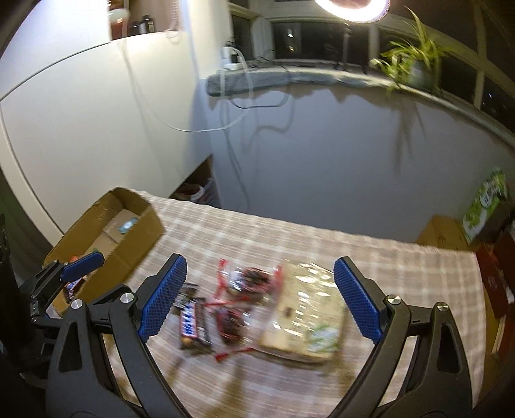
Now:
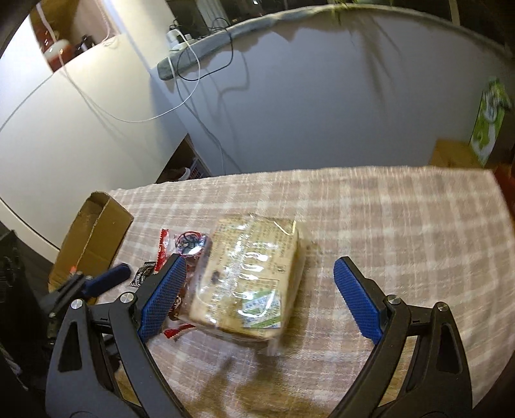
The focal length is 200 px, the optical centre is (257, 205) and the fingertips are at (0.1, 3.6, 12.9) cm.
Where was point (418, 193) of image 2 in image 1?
[422, 265]
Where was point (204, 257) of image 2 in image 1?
[277, 293]
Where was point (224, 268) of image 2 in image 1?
[298, 306]
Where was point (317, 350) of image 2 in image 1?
[348, 368]
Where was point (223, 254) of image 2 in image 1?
[296, 294]
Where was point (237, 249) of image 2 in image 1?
[308, 291]
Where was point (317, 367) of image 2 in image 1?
[348, 381]
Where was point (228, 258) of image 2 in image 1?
[301, 298]
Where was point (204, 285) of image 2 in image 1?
[280, 318]
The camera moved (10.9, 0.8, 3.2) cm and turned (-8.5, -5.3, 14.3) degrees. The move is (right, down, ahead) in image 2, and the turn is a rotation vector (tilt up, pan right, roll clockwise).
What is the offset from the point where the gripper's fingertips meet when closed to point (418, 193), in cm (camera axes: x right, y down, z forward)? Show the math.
In image 1: (422, 265)
Lens distortion: too large to triangulate
Depth by eye ≈ 17.3 cm
Right of the camera ≈ 18.4 cm
Down from the camera ≈ -1.4 cm
From the fingertips = (right, down, depth) − fingertips = (18.4, -1.4, 17.3) − (0.1, 3.6, 12.9) = (18.3, -5.0, 4.4) cm
Between the fingers? no
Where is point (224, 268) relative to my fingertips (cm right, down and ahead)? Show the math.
In image 1: (298, 306)
Lens distortion: too large to triangulate
Depth by eye ≈ 16.0 cm
Right of the camera ≈ -2.8 cm
Down from the camera ≈ 5.3 cm
From the fingertips = (right, down, depth) − fingertips = (-2.8, 5.3, 16.0) − (0.1, 3.6, 12.9) = (-2.9, 1.7, 3.1) cm
Between the fingers? no
